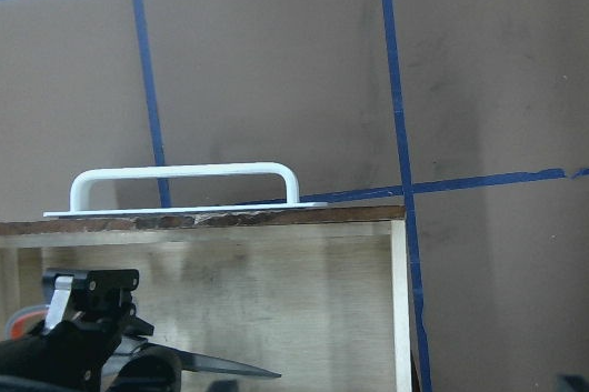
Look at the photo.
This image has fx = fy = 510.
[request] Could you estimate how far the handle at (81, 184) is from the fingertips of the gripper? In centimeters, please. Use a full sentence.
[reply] Measured from the fingertips, the handle at (81, 184) is 31.5 cm away.
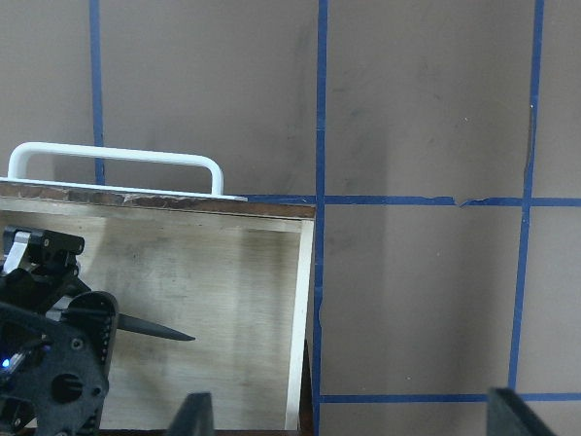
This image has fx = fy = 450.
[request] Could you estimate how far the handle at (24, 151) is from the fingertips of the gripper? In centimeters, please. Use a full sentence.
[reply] Measured from the fingertips, the handle at (24, 151) is 33.1 cm away.
